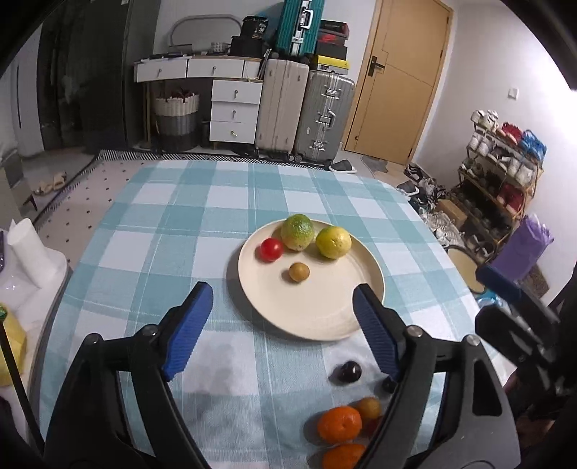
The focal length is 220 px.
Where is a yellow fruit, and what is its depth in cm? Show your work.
Pixel: (333, 242)
Edge pixels: (320, 255), (345, 230)
Size in pixels = sqrt((345 - 320)**2 + (255 - 230)**2) = 35 px
Physical size ~ 5.1 cm
Distance = focal length * physical size / size in pixels = 220 * 5.1 / 35 = 32.1 cm
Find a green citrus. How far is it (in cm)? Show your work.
Pixel: (297, 231)
Edge pixels: (284, 245), (310, 219)
Size in pixels = sqrt((310 - 284)**2 + (245 - 219)**2) = 37 px
Physical size ~ 5.2 cm
Distance = focal length * physical size / size in pixels = 220 * 5.2 / 37 = 30.9 cm
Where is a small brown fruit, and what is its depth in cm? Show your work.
Pixel: (299, 272)
Edge pixels: (289, 278), (308, 266)
Size in pixels = sqrt((308 - 289)**2 + (278 - 266)**2) = 22 px
Physical size ~ 2.8 cm
Distance = focal length * physical size / size in pixels = 220 * 2.8 / 22 = 28.0 cm
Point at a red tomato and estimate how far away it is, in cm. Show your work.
Pixel: (271, 249)
Edge pixels: (259, 249), (283, 249)
Size in pixels = 283 - 259 = 24 px
Physical size ~ 3.1 cm
Distance = focal length * physical size / size in pixels = 220 * 3.1 / 24 = 28.4 cm
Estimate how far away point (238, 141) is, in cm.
156.3
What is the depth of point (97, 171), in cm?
118.1
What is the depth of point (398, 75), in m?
1.617
